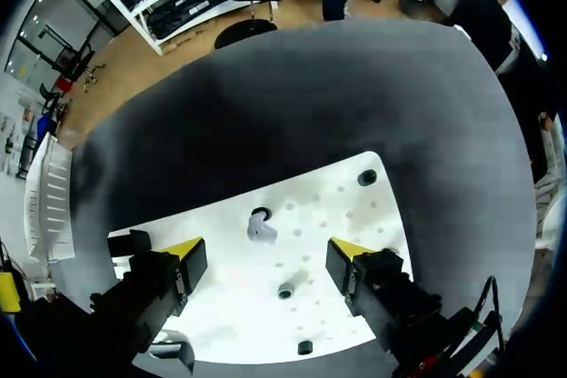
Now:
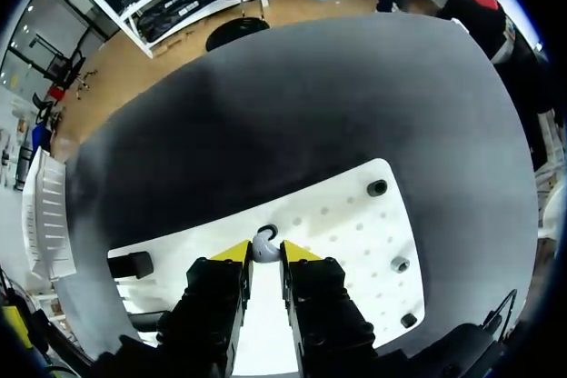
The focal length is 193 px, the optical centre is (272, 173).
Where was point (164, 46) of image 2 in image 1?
[173, 44]
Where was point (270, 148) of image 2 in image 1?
[269, 138]
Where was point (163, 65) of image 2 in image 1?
[171, 62]
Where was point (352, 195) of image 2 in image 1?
[342, 184]
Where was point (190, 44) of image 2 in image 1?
[199, 42]
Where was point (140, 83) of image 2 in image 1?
[148, 78]
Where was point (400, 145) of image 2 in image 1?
[393, 141]
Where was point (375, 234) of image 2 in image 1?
[365, 223]
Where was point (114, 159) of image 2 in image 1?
[122, 146]
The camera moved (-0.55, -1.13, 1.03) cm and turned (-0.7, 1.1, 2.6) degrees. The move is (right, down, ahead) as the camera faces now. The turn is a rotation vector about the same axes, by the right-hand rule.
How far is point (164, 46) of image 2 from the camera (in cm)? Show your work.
Match in image 1: (173, 44)
Lens distortion: too large to triangulate
Depth: about 125.5 cm
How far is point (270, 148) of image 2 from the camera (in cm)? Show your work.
Match in image 1: (269, 138)
Lens distortion: small
Corrected for the turn = (269, 138) rotated by (0.7, -1.1, -2.6) degrees = (264, 136)
Shift in y = 136 - 148 = -12 px
Pixels from centre = 136 - 173 = -37 px
Depth = (focal length * move down - pixels from centre * move ahead) / shift = (193 * (-1.13) - (-37) * 1.03) / (-12) = (-218.09 - (-38.11)) / (-12) = -179.98 / (-12) = 15.0 cm
